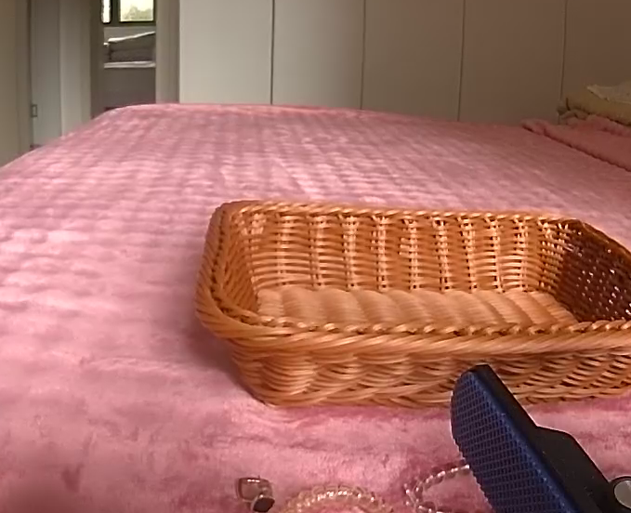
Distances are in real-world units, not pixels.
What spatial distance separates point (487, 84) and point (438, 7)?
1.209 feet

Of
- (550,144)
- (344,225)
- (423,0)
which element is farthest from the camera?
(423,0)

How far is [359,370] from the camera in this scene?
265 mm

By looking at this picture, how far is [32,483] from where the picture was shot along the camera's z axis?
204 mm

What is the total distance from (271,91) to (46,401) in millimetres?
2000

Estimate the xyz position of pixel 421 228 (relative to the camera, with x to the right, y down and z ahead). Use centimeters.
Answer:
(7.9, -2.0, 42.2)

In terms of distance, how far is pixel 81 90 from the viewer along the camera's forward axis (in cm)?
363.4

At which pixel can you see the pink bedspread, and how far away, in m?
[75, 270], 0.411 m

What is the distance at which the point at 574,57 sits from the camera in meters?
2.186

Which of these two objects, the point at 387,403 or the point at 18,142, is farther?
the point at 18,142

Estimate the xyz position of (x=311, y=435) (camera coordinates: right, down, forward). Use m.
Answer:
(0.000, 0.086, 0.266)

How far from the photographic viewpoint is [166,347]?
0.324 meters

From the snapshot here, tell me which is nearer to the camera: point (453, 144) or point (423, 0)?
point (453, 144)

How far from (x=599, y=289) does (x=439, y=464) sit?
0.669 ft

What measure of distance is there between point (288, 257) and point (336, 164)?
17.42 inches

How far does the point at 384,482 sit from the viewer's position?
239 millimetres

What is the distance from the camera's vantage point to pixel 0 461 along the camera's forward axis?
8.35 inches

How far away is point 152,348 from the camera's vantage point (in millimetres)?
320
